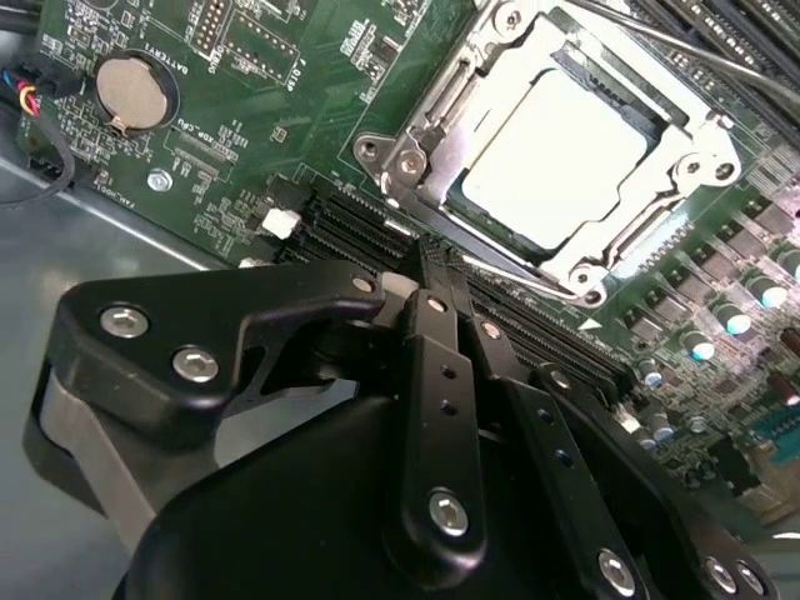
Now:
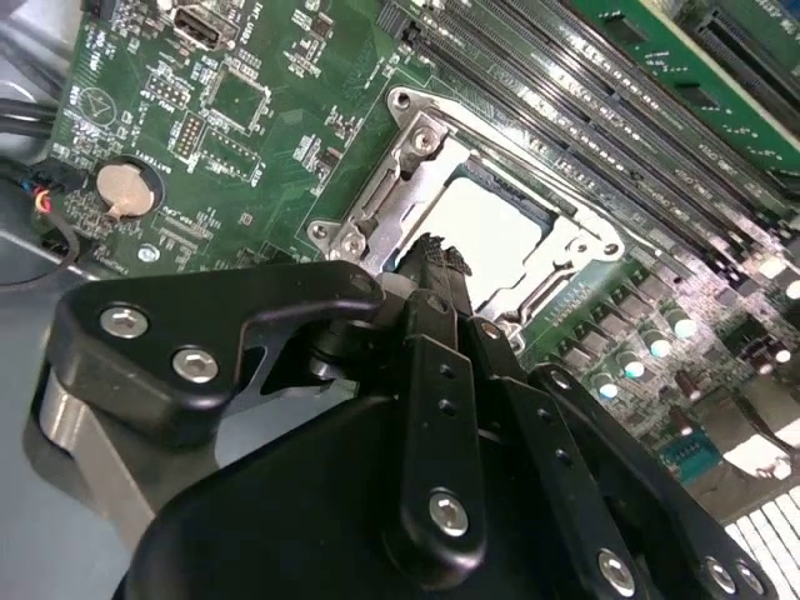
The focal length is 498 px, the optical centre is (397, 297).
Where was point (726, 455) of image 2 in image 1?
out of view
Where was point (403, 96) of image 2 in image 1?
out of view
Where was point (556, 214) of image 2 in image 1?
[666, 123]
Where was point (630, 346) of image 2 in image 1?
[731, 298]
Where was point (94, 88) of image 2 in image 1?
out of view
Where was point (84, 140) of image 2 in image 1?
[80, 30]
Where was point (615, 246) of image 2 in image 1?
[730, 168]
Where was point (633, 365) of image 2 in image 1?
[736, 319]
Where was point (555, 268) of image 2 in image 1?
[656, 195]
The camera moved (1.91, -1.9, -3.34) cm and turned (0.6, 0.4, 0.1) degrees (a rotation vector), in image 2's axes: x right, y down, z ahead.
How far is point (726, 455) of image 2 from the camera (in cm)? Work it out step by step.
In image 1: out of view, so can't triangulate
Estimated depth: about 20.2 cm
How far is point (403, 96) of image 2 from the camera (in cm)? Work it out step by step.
In image 1: out of view, so can't triangulate
Estimated depth: about 16.1 cm
